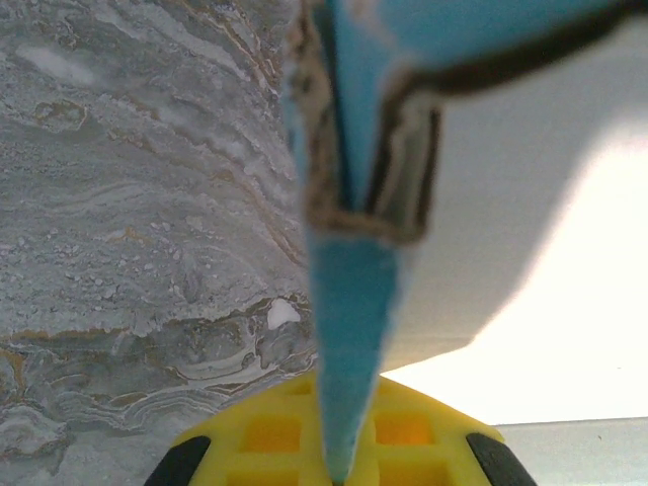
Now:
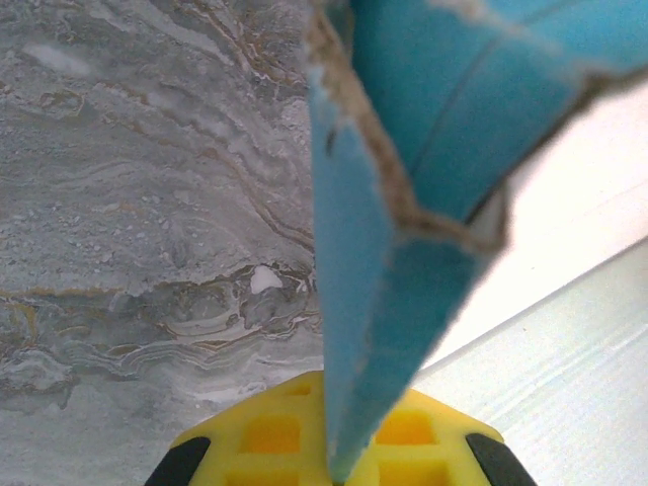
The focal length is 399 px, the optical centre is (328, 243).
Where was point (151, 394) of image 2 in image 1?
[158, 449]
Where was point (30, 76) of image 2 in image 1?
[25, 83]
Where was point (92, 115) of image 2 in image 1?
[96, 130]
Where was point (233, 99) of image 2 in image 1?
[249, 118]
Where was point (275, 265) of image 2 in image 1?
[293, 298]
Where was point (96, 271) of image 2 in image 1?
[97, 309]
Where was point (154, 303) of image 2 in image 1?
[163, 344]
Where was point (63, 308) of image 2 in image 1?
[57, 353]
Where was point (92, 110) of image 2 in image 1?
[96, 125]
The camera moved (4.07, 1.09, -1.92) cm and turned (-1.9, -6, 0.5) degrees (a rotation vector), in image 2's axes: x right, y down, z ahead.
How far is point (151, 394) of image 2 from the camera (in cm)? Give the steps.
Match in image 1: (158, 449)
Lens distortion: small
With the camera's turn undone = (158, 449) rotated by (1.9, 6, -0.5) degrees = (209, 427)
Parallax in x = 209 - 151 = 58 px
Pixels from centre = 209 - 328 = -119 px
Depth = (focal length · move right - pixels from centre · move ahead) / parallax = (399 · 4.07 - (-119) · (-1.92)) / 58 = (1623.93 - 228.48) / 58 = 1395.45 / 58 = 24.1 cm
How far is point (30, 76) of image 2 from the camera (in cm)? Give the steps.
Match in image 1: (25, 83)
Lens distortion: small
With the camera's turn undone = (25, 83) rotated by (1.9, 6, -0.5) degrees = (82, 82)
Parallax in x = 82 - 30 = 52 px
Pixels from centre = 82 - 328 = -246 px
Depth = (focal length · move right - pixels from centre · move ahead) / parallax = (399 · 4.07 - (-246) · (-1.92)) / 52 = (1623.93 - 472.32) / 52 = 1151.61 / 52 = 22.1 cm
